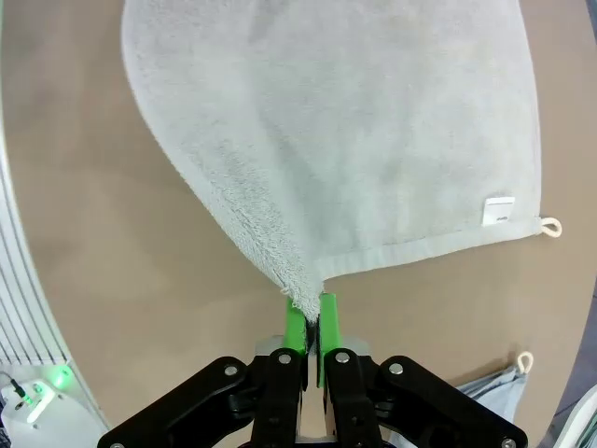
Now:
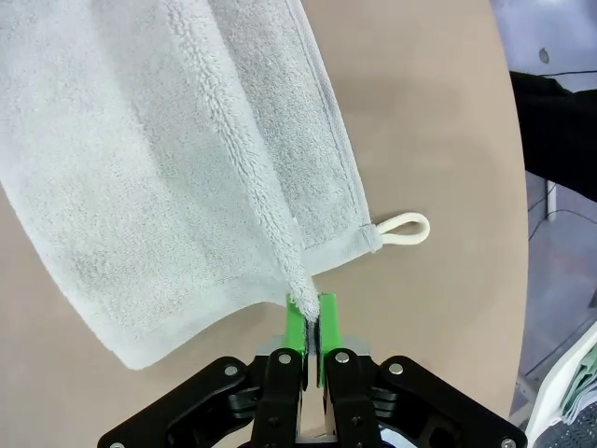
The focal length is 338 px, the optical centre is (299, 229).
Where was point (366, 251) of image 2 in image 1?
[533, 233]
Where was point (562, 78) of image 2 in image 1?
out of view
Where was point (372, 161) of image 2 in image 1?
[547, 178]
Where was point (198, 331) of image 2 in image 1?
[440, 258]
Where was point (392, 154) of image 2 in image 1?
[555, 178]
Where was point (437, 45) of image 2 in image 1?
[582, 124]
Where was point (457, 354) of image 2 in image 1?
[548, 337]
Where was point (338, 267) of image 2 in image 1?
[518, 238]
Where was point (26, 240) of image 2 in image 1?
[345, 150]
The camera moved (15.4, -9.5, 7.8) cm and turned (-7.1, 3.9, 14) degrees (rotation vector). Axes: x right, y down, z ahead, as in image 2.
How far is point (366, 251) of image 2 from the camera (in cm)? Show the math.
In image 1: (533, 233)
Lens distortion: too large to triangulate
Depth by eye ≈ 20.1 cm
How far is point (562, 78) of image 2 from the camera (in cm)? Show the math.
In image 1: out of view, so can't triangulate
Depth by eye ≈ 119.1 cm
